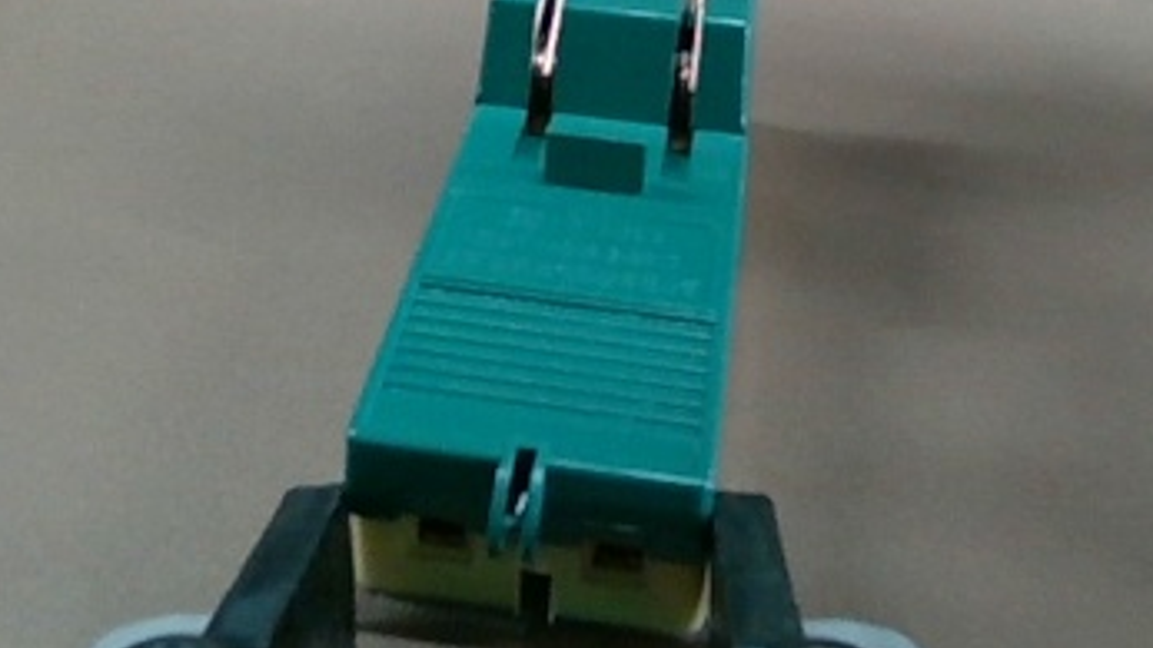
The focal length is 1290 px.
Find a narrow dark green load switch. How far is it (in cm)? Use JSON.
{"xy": [536, 423], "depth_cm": 15.0}
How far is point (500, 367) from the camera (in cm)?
15.6
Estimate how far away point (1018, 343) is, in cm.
20.9
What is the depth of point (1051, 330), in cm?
21.1
